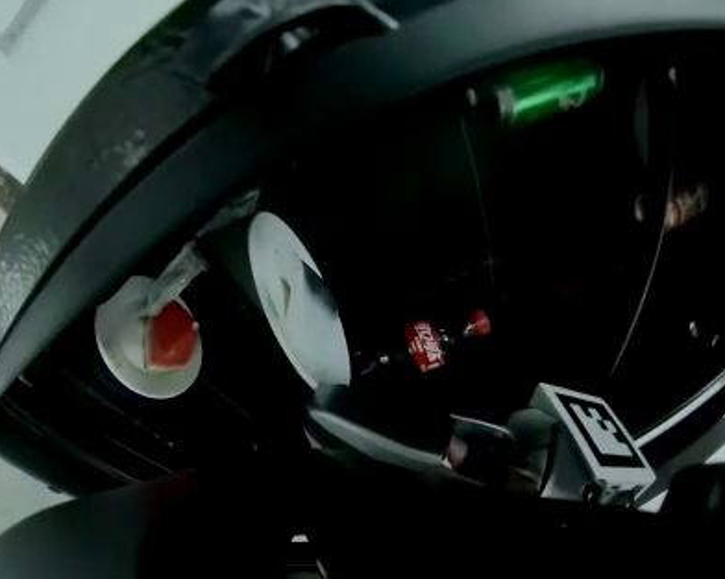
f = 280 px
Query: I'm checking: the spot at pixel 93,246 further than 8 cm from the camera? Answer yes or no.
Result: no
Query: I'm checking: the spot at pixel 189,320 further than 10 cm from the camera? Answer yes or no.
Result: yes
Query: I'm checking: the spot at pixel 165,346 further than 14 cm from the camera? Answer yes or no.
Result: yes
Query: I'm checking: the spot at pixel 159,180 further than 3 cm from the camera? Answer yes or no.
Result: yes
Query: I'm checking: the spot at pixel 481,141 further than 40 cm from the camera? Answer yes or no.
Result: no
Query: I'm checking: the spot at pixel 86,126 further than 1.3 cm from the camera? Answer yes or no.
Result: yes
